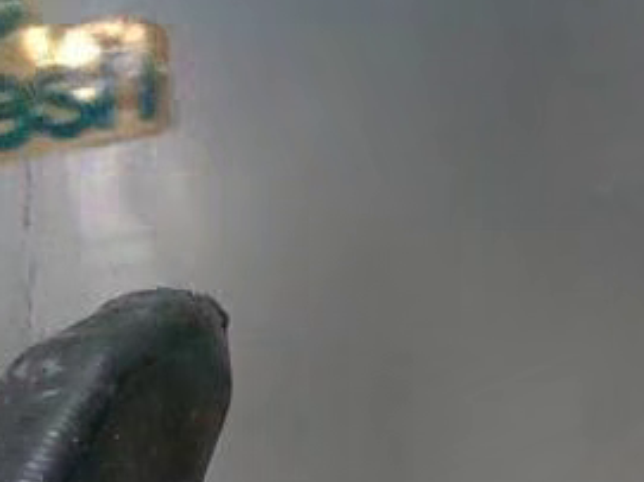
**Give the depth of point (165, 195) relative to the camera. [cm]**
Around 39.6 centimeters

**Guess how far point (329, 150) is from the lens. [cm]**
Around 40.6 centimeters

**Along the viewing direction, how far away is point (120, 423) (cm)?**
Around 7.5 centimeters

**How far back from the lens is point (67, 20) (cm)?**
Around 36.6 centimeters

